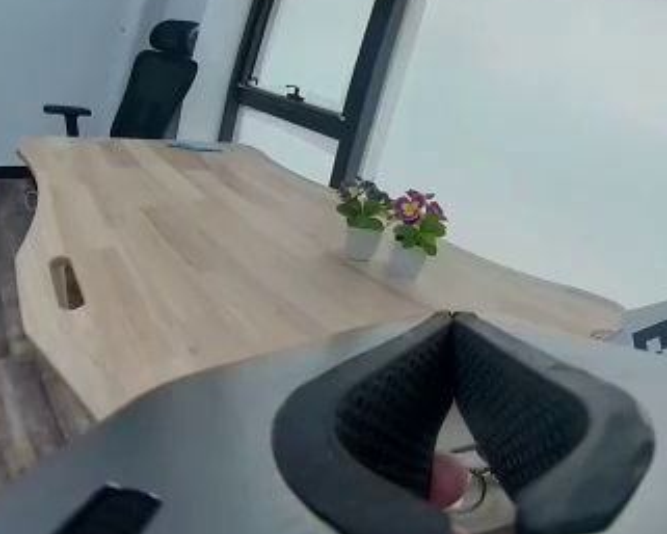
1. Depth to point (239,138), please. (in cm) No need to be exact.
about 175 centimeters
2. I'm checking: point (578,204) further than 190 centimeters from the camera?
no
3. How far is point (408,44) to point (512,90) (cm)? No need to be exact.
about 47 centimeters
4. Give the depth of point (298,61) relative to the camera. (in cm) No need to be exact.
about 136 centimeters
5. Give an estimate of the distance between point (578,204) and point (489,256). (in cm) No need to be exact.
about 37 centimeters
